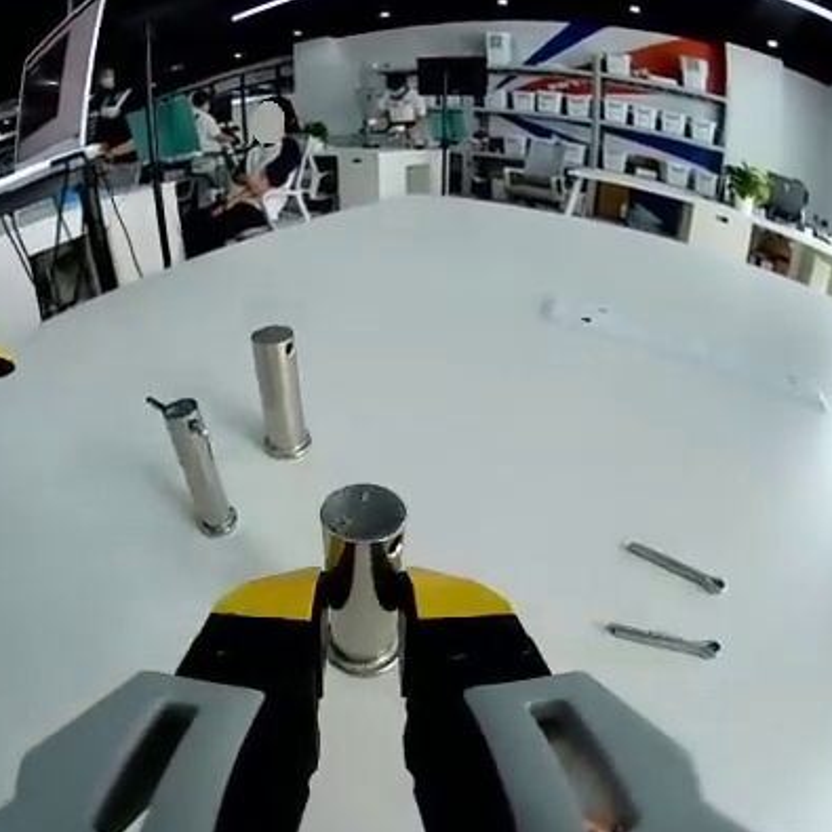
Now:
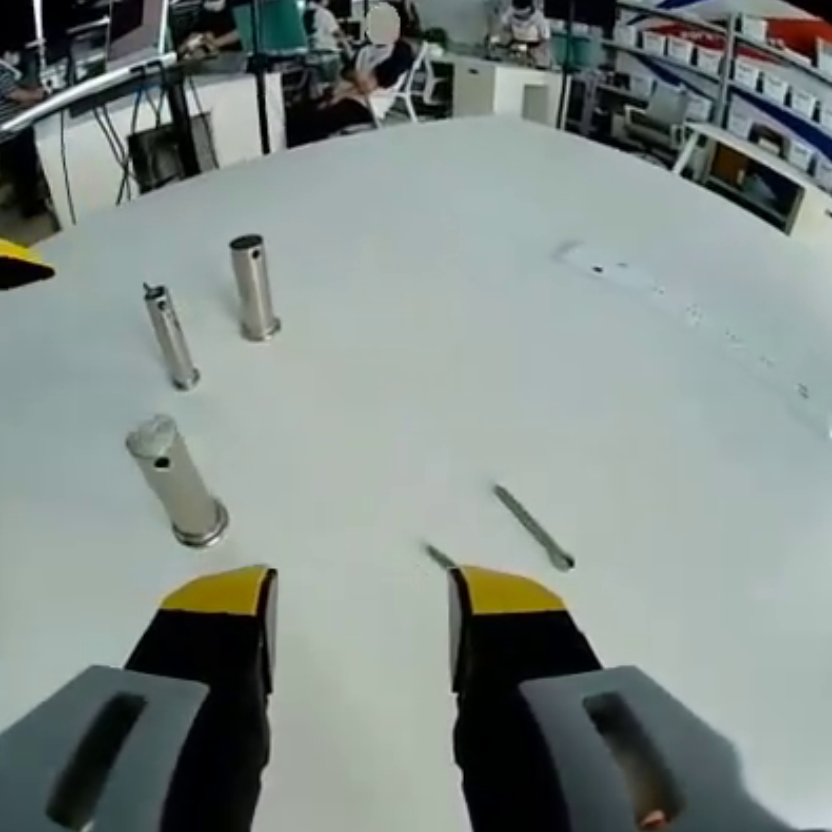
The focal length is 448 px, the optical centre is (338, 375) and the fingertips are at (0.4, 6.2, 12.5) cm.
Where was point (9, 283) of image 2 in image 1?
out of view
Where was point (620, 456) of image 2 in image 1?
[701, 482]
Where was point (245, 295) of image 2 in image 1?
[270, 404]
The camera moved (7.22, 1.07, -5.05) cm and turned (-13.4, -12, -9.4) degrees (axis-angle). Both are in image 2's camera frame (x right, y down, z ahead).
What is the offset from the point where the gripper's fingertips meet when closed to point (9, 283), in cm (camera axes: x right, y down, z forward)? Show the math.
In image 1: out of view, so can't triangulate
Depth by eye ≈ 20.9 cm
Right of the camera ≈ -19.6 cm
Down from the camera ≈ -5.5 cm
Offset = (right, down, depth) - fingertips = (-19.6, -5.5, 20.9) - (0.4, 6.2, 12.5) = (-20.0, -11.7, 8.4) cm
Would the fingertips close on that exact spot? no
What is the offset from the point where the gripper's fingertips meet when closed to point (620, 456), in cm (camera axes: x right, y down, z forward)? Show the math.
In image 1: (701, 482)
Lens distortion: too large to triangulate
Depth by eye ≈ 19.5 cm
Right of the camera ≈ 14.5 cm
Down from the camera ≈ 4.2 cm
Offset = (right, down, depth) - fingertips = (14.5, 4.2, 19.5) - (0.4, 6.2, 12.5) = (14.1, -2.0, 7.0) cm
Would the fingertips close on that exact spot? no
